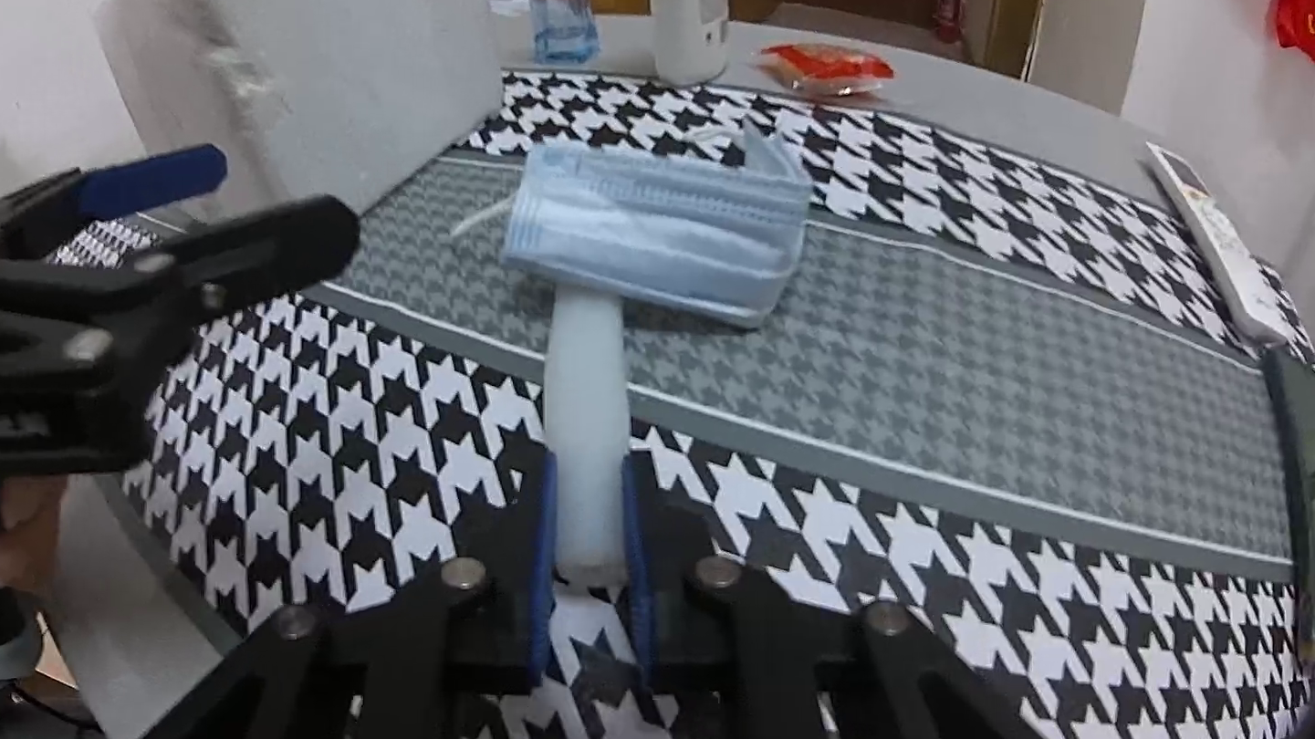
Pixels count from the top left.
Q: The blue mask located at <680, 233> — depth? I need it in centimeters. Tell me briefly.
A: About 17 centimetres.
Q: How wide is the white foam cylinder located at <584, 390>, so I know how far to open the claw? I need it in centimeters. Tell me briefly.
A: Around 2 centimetres across.
Q: Tell me the distance from the camera to the small blue spray bottle located at <564, 26>. I need it in centimeters. Answer in a sentence.
A: The small blue spray bottle located at <564, 26> sits about 37 centimetres away.
Q: Can you tell how far the white foam cylinder located at <584, 390> is from the camera? I need it in centimeters. Tell me briefly.
A: Looks like 15 centimetres.
